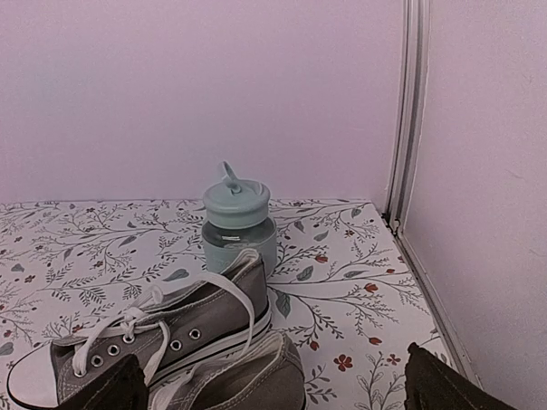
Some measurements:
Query: Operator check: the pale blue lidded jar at pixel 238,226 left or right of TCP? Answer in JSON.
Result: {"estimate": "left"}
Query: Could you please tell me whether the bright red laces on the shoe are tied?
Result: The laces on the shoe are actually white, not bright red.
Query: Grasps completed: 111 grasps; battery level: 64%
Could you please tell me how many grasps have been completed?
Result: 111 grasps have been completed.
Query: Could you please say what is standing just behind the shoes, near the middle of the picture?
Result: A pale blue-green lidded bottle
Query: Distance the end effector must still advance to draw even with the pale blue lidded jar at pixel 238,226? Give it in centimeters. Answer in JSON.
Result: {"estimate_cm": 19.5}
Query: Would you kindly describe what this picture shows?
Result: A pair of grey canvas shoes and a pale blue-green lidded bottle sit on a white surface with a floral pattern, with plain pale walls around it.
